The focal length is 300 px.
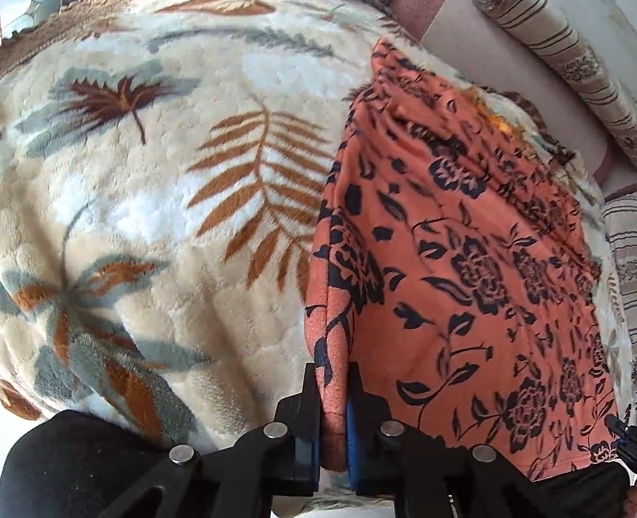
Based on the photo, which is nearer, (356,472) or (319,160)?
(356,472)

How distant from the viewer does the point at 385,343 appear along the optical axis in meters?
0.163

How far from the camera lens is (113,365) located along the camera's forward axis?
0.112 m

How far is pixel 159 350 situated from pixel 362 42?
449 millimetres

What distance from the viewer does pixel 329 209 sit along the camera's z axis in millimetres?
173

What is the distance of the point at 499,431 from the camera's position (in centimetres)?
17.3

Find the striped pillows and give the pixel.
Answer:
[578,65]

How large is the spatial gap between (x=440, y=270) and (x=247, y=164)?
153 millimetres

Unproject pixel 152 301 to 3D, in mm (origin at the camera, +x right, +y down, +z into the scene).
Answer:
(-75, 17, 121)

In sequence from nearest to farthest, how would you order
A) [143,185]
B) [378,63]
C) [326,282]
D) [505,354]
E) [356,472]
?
1. [356,472]
2. [326,282]
3. [143,185]
4. [505,354]
5. [378,63]

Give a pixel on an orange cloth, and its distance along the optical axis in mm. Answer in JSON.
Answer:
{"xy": [466, 261], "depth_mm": 224}

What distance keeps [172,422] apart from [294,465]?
88 mm

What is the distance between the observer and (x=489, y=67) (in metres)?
0.489

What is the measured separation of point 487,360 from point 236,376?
17.6 centimetres

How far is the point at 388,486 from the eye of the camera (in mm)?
57

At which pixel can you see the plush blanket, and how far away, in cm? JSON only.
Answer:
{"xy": [142, 212], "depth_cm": 14.5}

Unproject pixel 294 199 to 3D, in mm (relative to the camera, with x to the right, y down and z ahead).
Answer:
(-15, -38, 186)

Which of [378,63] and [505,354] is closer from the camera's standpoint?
[505,354]

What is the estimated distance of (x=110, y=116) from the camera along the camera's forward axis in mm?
164

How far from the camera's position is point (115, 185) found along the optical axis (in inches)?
5.73
